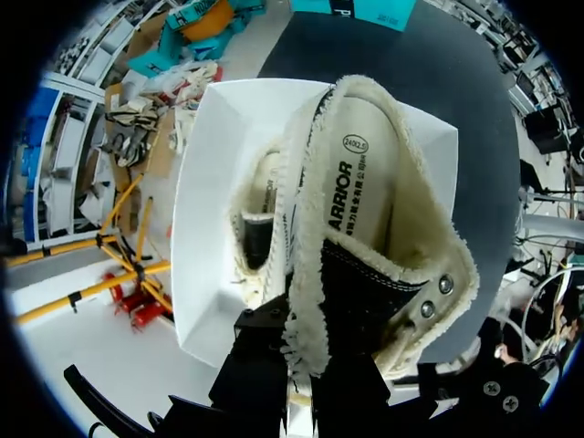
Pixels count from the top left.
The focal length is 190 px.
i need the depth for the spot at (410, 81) 271 millimetres.
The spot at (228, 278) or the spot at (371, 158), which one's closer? The spot at (371, 158).
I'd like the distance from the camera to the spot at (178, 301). 212 millimetres.
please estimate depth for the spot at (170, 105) 995 millimetres.
